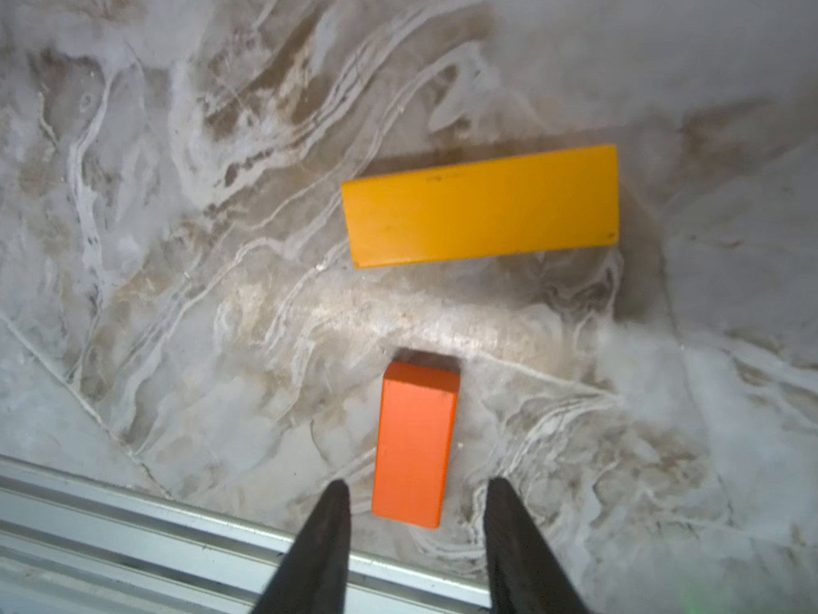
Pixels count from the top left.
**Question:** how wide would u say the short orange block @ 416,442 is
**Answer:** 29 mm.

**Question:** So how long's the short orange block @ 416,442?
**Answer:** 62 mm.

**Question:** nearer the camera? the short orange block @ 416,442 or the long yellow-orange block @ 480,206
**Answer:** The long yellow-orange block.

